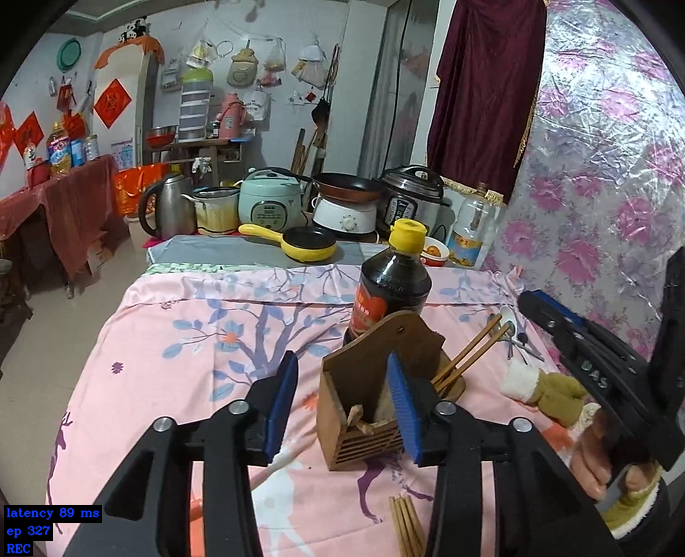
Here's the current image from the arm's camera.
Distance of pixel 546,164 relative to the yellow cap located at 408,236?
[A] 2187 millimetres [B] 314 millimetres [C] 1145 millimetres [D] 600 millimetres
D
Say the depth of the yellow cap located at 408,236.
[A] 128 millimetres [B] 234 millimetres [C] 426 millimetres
B
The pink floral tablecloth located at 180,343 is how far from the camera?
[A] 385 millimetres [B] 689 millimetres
A
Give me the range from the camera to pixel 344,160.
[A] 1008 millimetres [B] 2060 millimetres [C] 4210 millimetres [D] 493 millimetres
B
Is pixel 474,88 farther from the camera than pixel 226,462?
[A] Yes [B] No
A
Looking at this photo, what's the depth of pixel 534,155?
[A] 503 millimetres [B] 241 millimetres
A
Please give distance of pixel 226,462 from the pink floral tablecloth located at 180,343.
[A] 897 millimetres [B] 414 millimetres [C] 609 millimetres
B
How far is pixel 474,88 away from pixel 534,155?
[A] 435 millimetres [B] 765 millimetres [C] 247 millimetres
A
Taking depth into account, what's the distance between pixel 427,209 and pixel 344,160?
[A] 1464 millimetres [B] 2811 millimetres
A
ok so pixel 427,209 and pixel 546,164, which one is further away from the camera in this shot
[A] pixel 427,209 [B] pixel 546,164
A
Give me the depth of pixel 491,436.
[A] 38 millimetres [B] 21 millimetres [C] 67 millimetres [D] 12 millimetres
C
